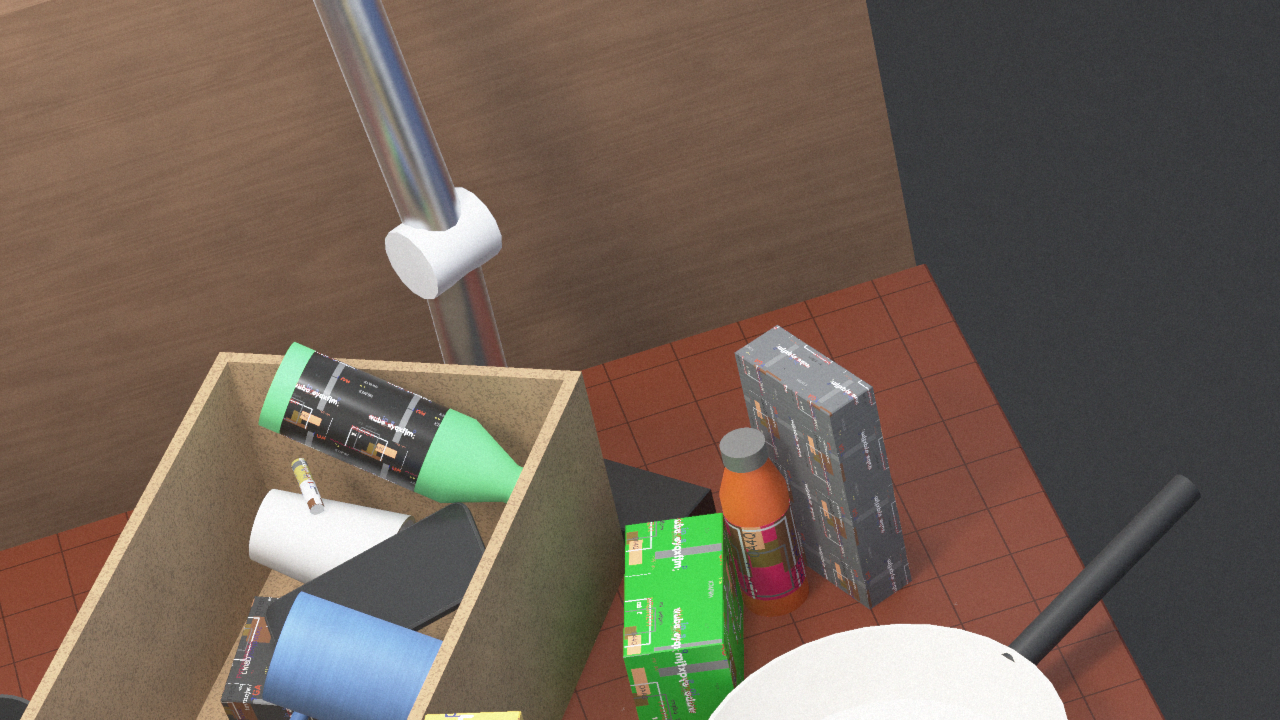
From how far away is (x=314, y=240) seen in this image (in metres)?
3.50

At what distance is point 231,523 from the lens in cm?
332.9

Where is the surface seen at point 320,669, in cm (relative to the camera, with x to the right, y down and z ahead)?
(-20.0, 19.3, 308.5)

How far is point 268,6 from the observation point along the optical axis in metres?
3.38

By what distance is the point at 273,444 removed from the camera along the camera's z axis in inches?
131.90

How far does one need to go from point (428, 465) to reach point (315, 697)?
0.20 m

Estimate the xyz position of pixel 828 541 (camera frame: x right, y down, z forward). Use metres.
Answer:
(0.124, 0.120, 3.255)

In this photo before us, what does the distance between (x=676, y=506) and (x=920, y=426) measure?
0.621 ft

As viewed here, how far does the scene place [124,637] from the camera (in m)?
3.18

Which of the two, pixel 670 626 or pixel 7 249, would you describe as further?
pixel 7 249

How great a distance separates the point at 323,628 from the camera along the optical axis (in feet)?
10.14

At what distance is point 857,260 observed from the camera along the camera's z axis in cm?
363.6

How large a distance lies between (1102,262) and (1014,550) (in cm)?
156.9

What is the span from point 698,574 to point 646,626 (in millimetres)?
55

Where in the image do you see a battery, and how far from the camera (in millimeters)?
[308, 486], 3266 millimeters

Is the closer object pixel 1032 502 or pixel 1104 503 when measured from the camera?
pixel 1032 502

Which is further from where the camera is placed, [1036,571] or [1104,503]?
[1104,503]

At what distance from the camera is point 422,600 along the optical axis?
3.20 metres
